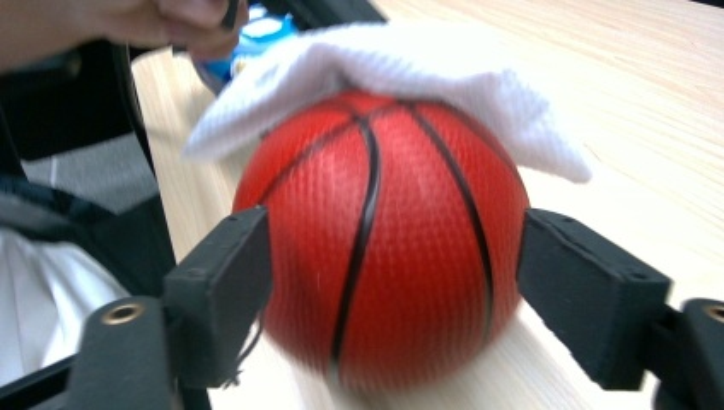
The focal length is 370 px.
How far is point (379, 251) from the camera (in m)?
0.095
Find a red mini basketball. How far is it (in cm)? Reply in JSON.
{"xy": [383, 176], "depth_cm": 11.3}
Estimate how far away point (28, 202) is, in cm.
37.2
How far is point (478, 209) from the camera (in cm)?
11.0
